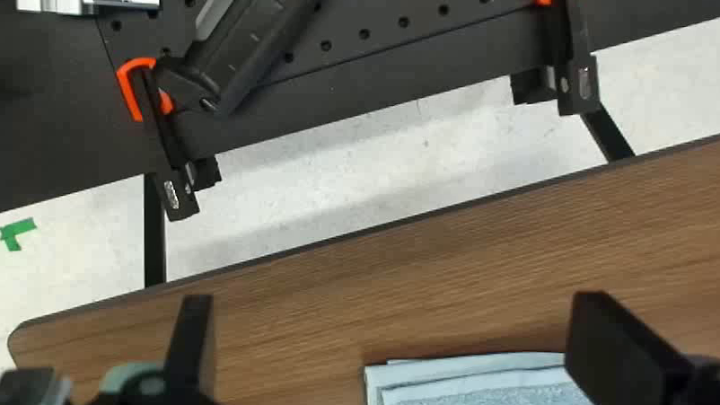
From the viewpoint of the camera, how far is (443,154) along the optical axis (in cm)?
117.5

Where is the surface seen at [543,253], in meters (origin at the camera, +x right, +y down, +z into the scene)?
(0.133, 0.038, 0.502)

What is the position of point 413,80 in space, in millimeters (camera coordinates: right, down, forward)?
(35, -82, 461)

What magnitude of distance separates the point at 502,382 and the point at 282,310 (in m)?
0.175

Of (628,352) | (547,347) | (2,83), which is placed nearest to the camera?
(628,352)

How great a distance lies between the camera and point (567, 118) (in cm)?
117.1

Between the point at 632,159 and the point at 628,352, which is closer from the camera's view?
the point at 628,352

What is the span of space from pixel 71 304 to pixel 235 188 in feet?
1.431

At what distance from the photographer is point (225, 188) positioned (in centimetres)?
117.5

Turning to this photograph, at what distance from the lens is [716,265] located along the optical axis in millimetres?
511

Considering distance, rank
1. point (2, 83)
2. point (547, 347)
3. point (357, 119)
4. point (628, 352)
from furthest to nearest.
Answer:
point (357, 119), point (547, 347), point (2, 83), point (628, 352)

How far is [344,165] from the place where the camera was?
1.174m

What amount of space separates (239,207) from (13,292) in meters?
0.506

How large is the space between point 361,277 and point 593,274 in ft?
0.562

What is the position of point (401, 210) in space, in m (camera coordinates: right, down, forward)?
(0.073, 0.015, 1.202)

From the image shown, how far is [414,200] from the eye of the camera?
47.20 inches

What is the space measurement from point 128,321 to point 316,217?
715 millimetres

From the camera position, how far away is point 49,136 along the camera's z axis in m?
0.448

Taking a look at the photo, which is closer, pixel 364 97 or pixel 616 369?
pixel 616 369

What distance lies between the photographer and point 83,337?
49.6 cm

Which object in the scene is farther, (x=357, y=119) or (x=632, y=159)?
(x=357, y=119)

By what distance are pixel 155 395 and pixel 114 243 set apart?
4.010ft

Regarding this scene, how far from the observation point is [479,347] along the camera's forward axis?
0.520m
